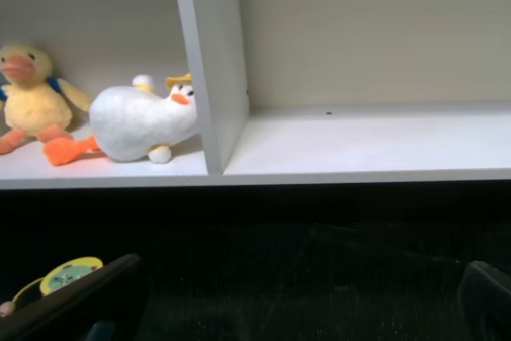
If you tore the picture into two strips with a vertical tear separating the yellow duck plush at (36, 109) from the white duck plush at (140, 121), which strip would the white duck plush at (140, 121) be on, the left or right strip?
right
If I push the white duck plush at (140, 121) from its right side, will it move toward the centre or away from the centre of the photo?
away from the centre
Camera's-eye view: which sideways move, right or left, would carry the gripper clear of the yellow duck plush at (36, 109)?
right
